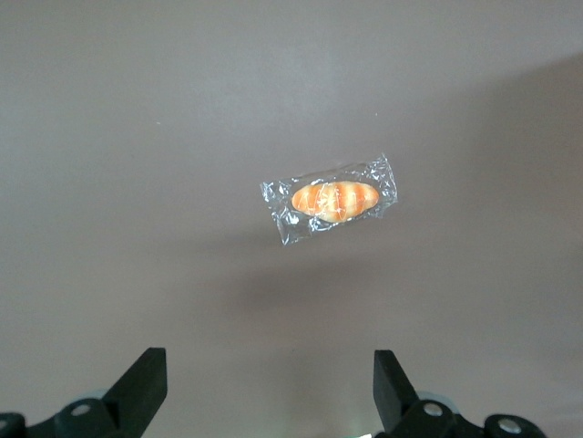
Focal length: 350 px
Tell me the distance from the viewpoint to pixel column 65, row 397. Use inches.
Around 25 inches.
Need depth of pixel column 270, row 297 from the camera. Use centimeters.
61 centimeters or so.
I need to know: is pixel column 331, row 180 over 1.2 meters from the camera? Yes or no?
no
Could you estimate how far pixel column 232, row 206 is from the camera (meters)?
Approximately 0.57 meters.
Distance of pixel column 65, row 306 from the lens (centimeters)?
Maybe 61 centimeters.
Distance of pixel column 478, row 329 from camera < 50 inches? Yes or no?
yes
